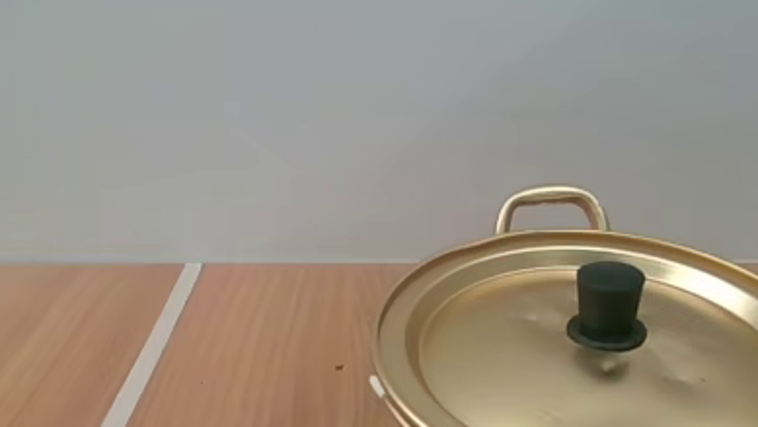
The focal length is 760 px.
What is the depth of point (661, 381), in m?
0.252
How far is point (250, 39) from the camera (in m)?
0.424
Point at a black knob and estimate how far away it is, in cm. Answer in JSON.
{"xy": [606, 307], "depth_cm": 26.1}
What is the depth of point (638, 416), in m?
0.240
